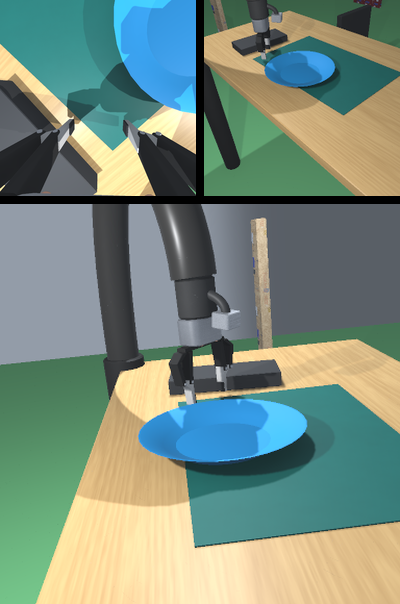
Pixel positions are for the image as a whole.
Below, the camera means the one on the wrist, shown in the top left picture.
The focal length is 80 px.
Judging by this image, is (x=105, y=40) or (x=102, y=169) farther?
(x=102, y=169)

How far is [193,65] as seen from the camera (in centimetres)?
11.2

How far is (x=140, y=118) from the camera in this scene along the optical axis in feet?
0.413

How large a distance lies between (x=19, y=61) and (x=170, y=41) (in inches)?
8.20

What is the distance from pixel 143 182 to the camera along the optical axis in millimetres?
139

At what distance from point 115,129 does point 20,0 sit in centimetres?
21.8

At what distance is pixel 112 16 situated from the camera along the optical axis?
111 millimetres

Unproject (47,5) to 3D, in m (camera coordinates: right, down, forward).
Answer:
(-0.066, -0.122, 0.111)

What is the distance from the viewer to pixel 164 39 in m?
0.109

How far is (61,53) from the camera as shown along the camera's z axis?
0.117m

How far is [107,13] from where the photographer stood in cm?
11.1

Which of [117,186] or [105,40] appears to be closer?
[105,40]

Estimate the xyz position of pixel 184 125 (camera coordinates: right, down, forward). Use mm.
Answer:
(131, 41, 127)

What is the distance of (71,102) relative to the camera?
12.5cm

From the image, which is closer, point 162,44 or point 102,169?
point 162,44

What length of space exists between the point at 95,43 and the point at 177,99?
5.02 inches

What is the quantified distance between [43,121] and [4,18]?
14.9 centimetres
